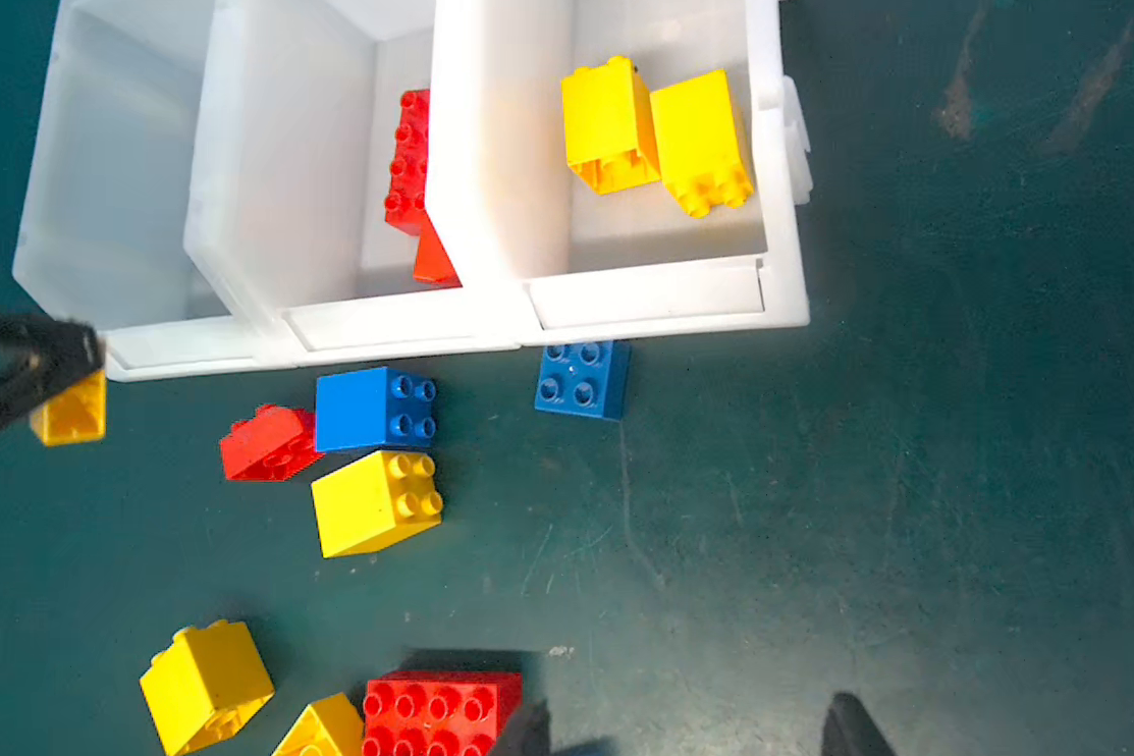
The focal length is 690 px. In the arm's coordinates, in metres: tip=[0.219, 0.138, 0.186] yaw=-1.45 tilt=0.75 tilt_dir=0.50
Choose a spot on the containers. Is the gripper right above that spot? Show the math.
Containers: at (505, 100)
Where the gripper would land: (817, 597)
Offset right in the picture ≈ -0.108 m
Offset up in the picture ≈ 0.181 m
Picture right, in the arm's axes = (cos(yaw), sin(yaw)) = (cos(-1.45), sin(-1.45)) = (0.121, -0.993)
Picture up, in the arm's axes = (-sin(yaw), cos(yaw)) = (0.993, 0.121)
Move = offset right · picture right + offset up · picture up = -0.108 · (0.121, -0.993) + 0.181 · (0.993, 0.121) = (0.167, 0.129) m
New position = tip + move = (0.219, 0.138) + (0.167, 0.129) = (0.386, 0.267) m
Length of the move = √(0.167² + 0.129²) = 0.211 m
Lined up (within 0.02 m)? 0.211 ≥ 0.02, so no
